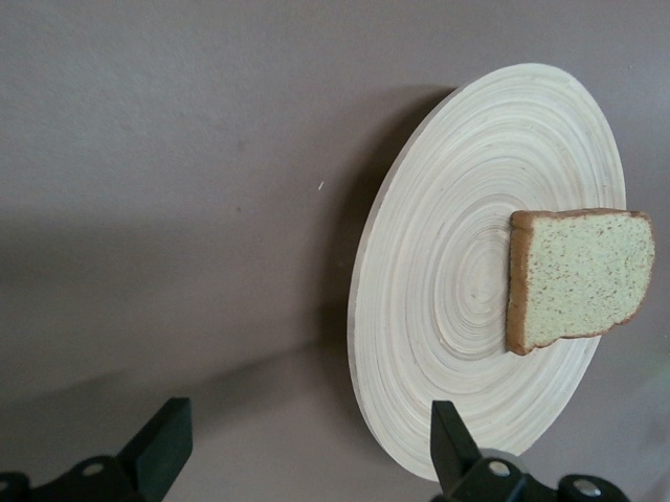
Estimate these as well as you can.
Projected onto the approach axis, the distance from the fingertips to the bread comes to 168 millimetres.
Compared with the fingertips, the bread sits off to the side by 207 millimetres to the right.
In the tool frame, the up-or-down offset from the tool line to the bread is 41 millimetres up.
